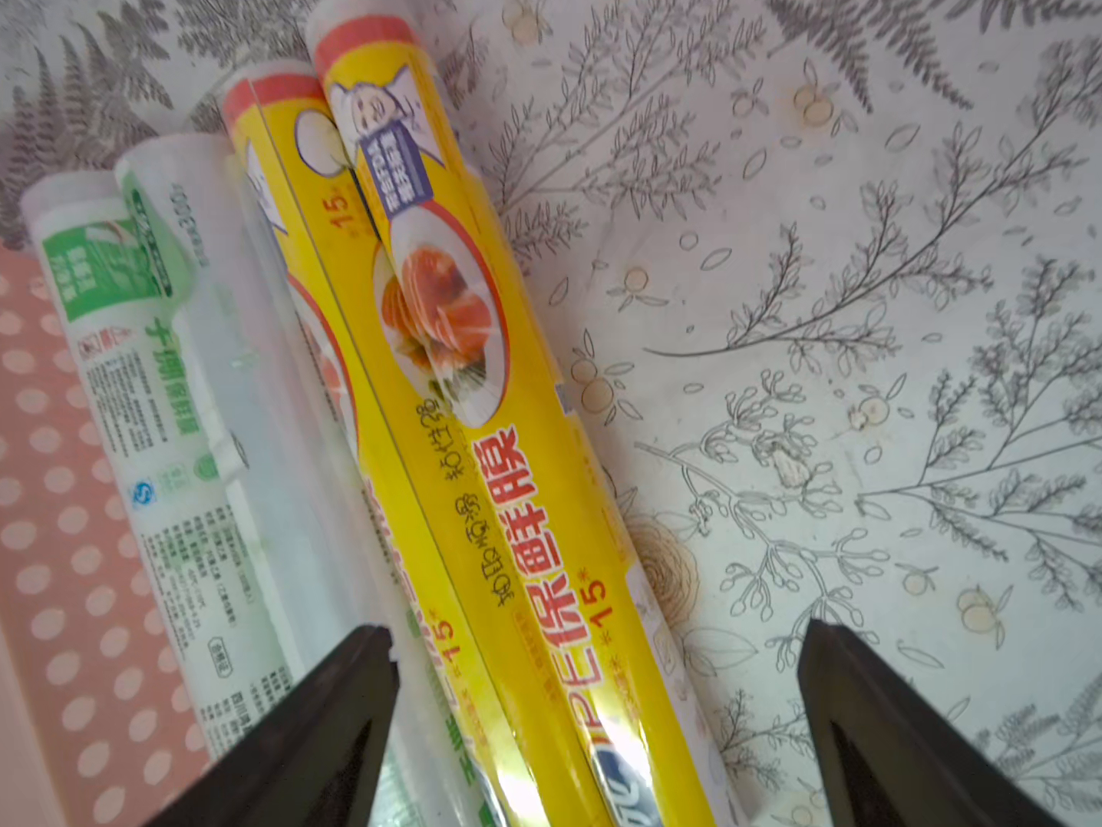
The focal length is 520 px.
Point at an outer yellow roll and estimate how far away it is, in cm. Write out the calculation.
Location: (641, 729)
Endpoints: (467, 442), (561, 403)
Size in the image = √((561 - 467)² + (442 - 403)²) = 102 px
Actual size ≈ 3.3 cm
Distance = focal length · actual size / size in the image = 520 · 3.3 / 102 = 16.8 cm
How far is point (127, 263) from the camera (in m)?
0.199
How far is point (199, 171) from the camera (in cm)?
18.7
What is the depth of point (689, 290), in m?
0.186
